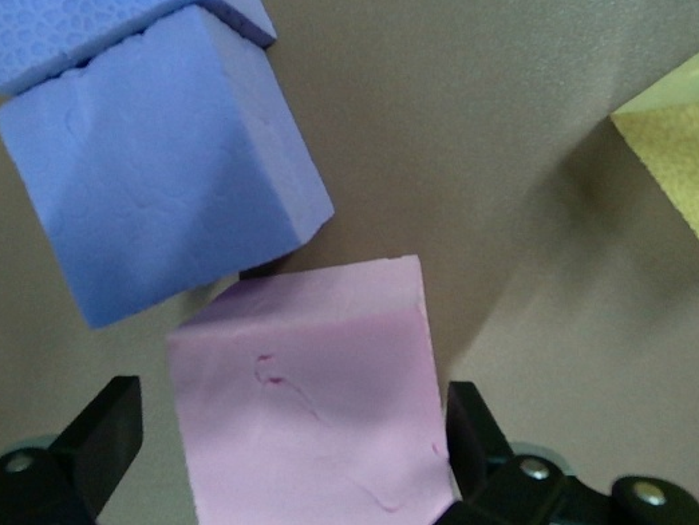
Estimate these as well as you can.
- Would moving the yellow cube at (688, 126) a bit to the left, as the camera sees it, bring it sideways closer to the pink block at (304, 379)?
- yes
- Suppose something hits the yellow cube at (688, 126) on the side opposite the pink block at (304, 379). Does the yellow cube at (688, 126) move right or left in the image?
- left
